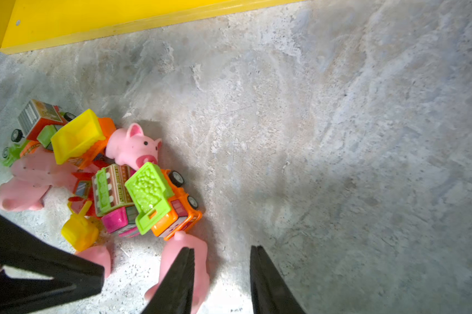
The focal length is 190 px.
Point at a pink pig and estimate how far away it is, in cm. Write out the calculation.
Position in the image: (131, 148)
Edges: (109, 138), (157, 154)
Span in pixels = sqrt((157 - 109)^2 + (154 - 138)^2) = 51 px
Real span: about 3.9 cm
Depth = focal length * real span / span in pixels = 190 * 3.9 / 51 = 14.5 cm
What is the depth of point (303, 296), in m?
0.110
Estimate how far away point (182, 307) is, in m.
0.071
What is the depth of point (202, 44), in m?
0.158
